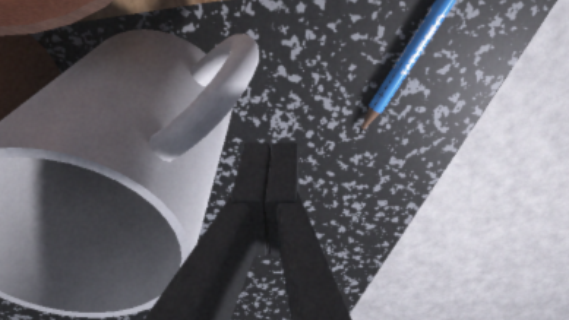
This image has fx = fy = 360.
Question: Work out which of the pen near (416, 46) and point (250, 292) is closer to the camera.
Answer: the pen near (416, 46)

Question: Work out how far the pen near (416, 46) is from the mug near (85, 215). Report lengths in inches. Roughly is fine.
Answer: 7in

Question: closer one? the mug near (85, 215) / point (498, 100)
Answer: the mug near (85, 215)

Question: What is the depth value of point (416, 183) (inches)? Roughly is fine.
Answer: 9in

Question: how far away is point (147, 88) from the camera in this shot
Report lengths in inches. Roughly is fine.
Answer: 5in

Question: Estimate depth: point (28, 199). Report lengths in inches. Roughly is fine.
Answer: 6in

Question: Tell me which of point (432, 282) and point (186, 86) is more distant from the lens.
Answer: point (432, 282)

